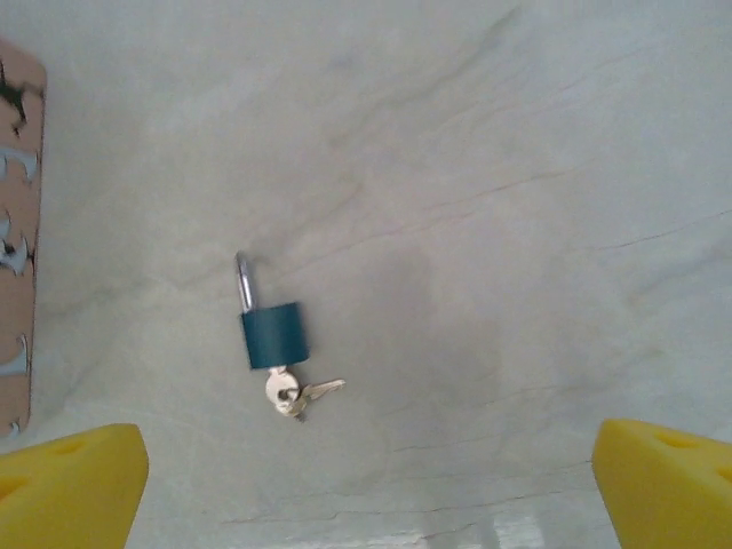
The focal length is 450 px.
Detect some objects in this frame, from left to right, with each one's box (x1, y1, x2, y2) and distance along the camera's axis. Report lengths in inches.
teal padlock: [236, 252, 310, 369]; 7.0 in
silver key: [279, 379, 345, 421]; 7.5 in

